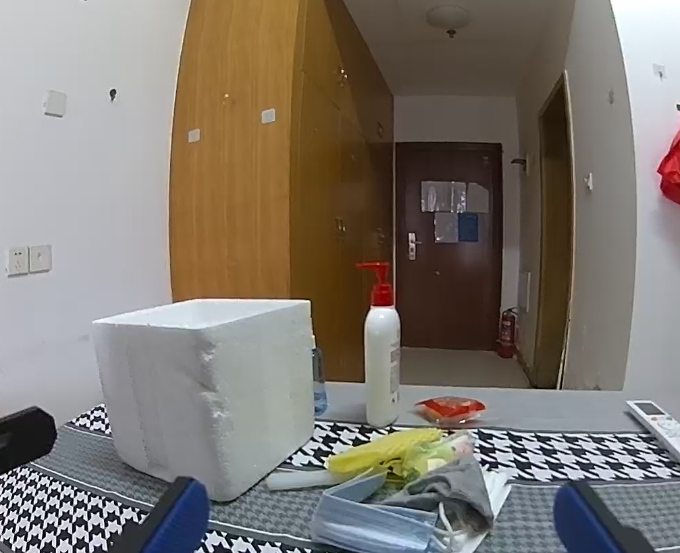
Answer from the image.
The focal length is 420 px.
Q1. Work out how far the spot at <572, 459> is from the camera's viewpoint. In inches, please. Round it.
A1. about 14 inches

Q2. Compare the depth of the red packet at <450, 408> and the spot at <541, 198>; which is closer to the camera?
A2. the red packet at <450, 408>

Q3. Depth-wise, which is further back, the white pump bottle at <381, 360> or the spot at <530, 139>?
A3. the spot at <530, 139>

Q4. Calculate the distance from the grey cloth at <447, 488> to the white remote at <671, 431>. In inches, please. Round it.
A4. about 13 inches

Q5. How far away does the grey cloth at <447, 488> sit from the point where this was shot? In inches, please. Round it.
A5. about 10 inches

Q6. Which has the lower depth value, the white remote at <671, 431> or the spot at <300, 109>?
A6. the white remote at <671, 431>

Q7. Does the spot at <425, 335> or the open white foam box at <208, 391> sit farther from the camera?
A7. the spot at <425, 335>

